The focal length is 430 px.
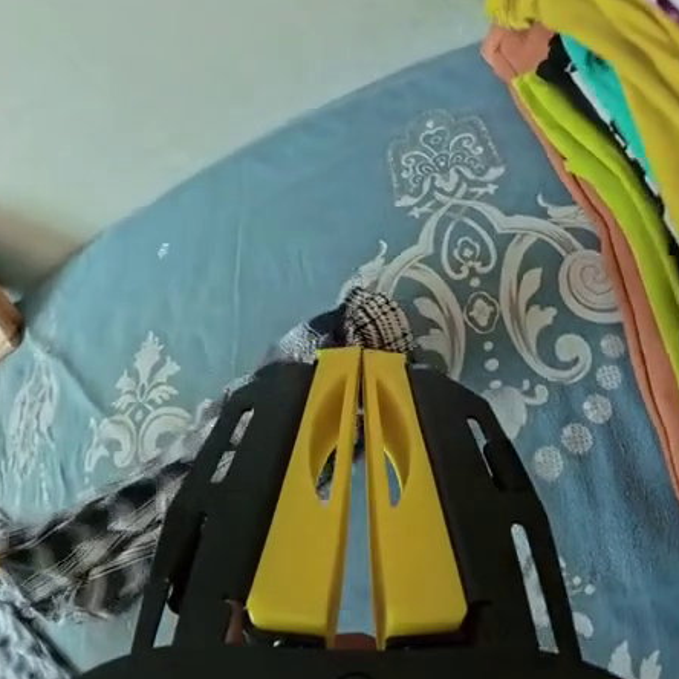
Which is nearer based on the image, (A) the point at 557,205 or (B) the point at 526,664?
(B) the point at 526,664

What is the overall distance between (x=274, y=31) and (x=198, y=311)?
13.89 inches

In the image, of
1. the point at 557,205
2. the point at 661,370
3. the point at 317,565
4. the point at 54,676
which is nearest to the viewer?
the point at 317,565

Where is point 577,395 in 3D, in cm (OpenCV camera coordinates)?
(15.1, 3.4, 24.4)

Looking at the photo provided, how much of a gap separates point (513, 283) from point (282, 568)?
28.1 centimetres

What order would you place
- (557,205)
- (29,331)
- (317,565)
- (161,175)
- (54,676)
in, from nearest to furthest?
(317,565), (557,205), (54,676), (161,175), (29,331)

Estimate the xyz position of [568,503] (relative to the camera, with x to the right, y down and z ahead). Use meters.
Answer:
(0.139, 0.099, 0.224)

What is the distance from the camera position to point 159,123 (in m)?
0.56

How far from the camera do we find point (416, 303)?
13.15 inches

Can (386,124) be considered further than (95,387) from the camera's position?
No

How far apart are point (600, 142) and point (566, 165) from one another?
34mm

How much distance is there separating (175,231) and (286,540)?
0.59 m

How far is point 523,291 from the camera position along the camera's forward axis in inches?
11.38

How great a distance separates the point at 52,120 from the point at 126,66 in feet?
0.56

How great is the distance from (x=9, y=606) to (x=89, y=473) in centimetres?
31.0

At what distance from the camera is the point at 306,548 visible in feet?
0.22

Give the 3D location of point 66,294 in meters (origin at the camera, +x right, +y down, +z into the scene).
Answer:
(-0.533, -0.093, 0.739)

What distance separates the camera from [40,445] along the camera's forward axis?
0.59 meters

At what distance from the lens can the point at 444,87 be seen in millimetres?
421

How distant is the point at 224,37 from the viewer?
1.473ft

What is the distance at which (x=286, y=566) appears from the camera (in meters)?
0.06

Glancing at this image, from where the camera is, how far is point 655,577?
0.18 meters

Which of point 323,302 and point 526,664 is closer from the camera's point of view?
point 526,664
